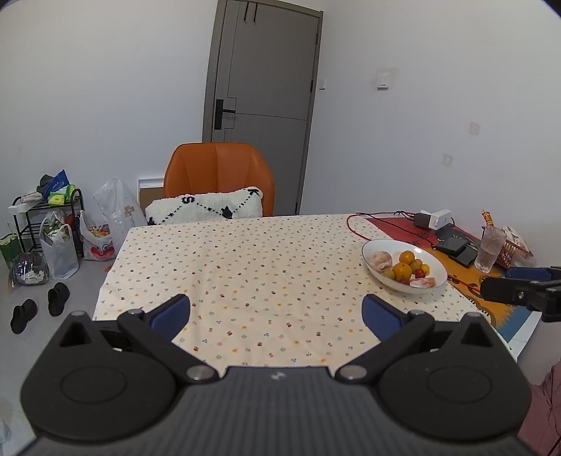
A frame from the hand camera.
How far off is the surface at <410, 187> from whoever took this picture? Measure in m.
1.182m

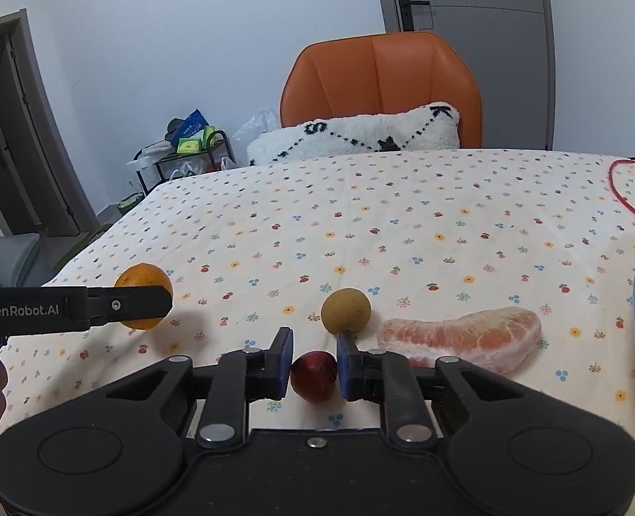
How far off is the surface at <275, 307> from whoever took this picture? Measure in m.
0.215m

